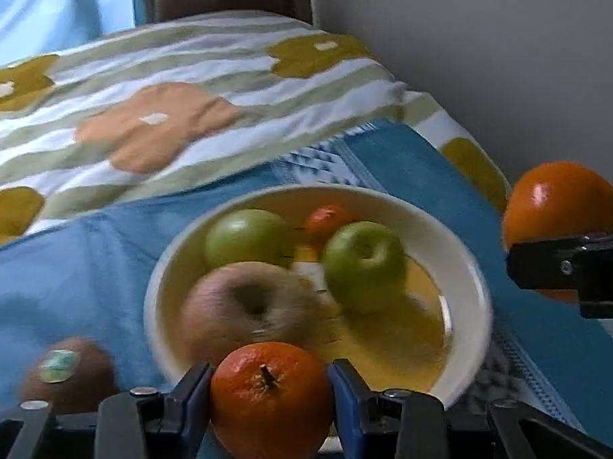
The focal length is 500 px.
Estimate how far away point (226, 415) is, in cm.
12.4
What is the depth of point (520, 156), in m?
0.919
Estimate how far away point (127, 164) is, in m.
0.787
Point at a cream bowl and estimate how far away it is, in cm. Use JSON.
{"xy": [473, 278], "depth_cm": 29.2}
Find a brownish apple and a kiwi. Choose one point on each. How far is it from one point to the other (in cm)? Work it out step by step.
Brownish apple: at (244, 309), depth: about 24.2 cm
Kiwi: at (70, 376), depth: about 25.2 cm
Gap in the image plane: about 10.4 cm
Depth gap = 25.2 - 24.2 = 1.0 cm
Distance = sqrt(gap in the image plane^2 + depth gap^2) = sqrt(10.4^2 + 1.0^2) = 10.4 cm
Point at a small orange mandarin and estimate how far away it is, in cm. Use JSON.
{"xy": [271, 404], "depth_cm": 12.1}
